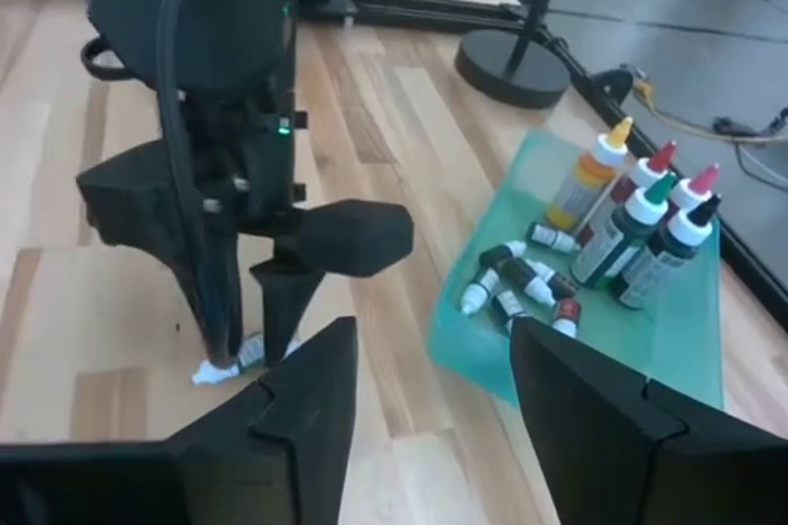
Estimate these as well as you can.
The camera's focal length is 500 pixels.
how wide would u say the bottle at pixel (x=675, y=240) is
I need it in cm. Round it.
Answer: 3cm
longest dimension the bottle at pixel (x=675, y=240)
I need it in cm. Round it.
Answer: 11cm
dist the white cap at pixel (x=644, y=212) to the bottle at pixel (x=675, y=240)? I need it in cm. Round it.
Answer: 3cm
